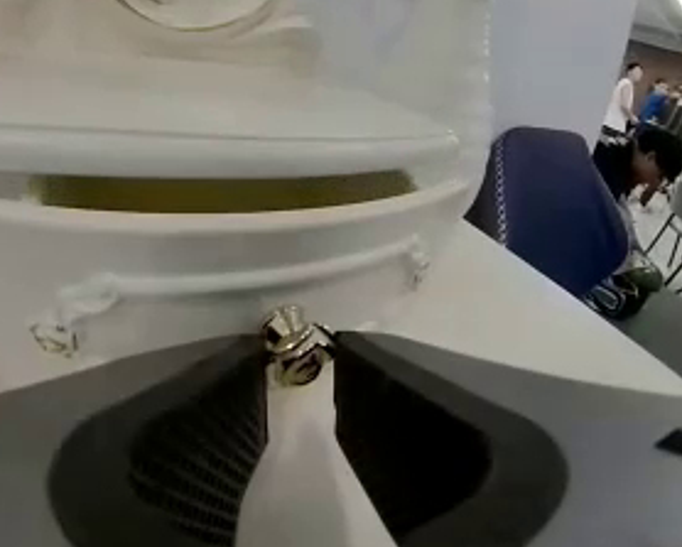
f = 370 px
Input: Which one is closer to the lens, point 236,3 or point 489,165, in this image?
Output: Measured from the camera, the closer of point 236,3 and point 489,165 is point 236,3.
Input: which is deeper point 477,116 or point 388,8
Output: Comparing point 477,116 with point 388,8, the object at greater depth is point 388,8.
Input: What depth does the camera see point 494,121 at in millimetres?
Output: From the viewpoint of this photo, point 494,121 is 426 mm away.
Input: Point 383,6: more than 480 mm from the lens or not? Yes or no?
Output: no
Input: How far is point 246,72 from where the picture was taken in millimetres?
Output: The distance between the lens and point 246,72 is 188 mm.
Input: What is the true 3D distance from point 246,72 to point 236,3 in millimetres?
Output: The distance separating point 246,72 and point 236,3 is roughly 43 mm.
